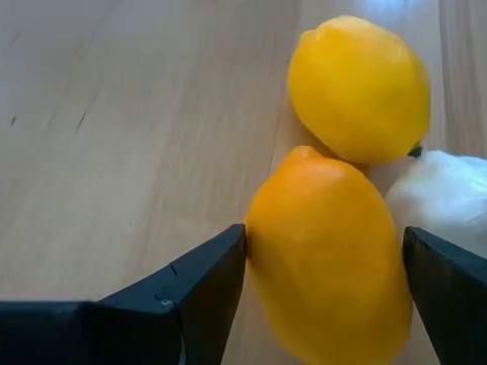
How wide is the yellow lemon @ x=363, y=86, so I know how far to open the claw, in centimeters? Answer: 6.6 centimeters
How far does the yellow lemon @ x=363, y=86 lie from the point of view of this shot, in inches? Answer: 4.8 inches
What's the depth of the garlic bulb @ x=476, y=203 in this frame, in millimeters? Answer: 113 millimeters
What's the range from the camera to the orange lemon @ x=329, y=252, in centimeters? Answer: 9.5 centimeters
